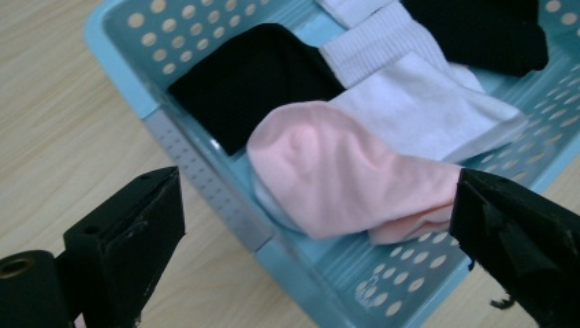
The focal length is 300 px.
How far does the black sock at <253, 75> lie from the point of view of this shot in inches?
8.8
Is the basket wall at <205, 178> less than 4 inches away from where the picture was taken? Answer yes or no.
no
Of pixel <428, 130> and pixel <302, 37>, which one is farther from the camera?
pixel <302, 37>
How far is pixel <214, 237> from where the picture was taken in inches?
8.1
Going by depth from the camera, is pixel <447, 252> the nearer one relative to pixel <527, 148>? Answer yes or no.
yes
What's the distance to pixel <335, 258> from the camera position in inches?
7.9
I need to know if pixel <419, 36> is closer than 10 inches to the camera. Answer yes or no.
yes
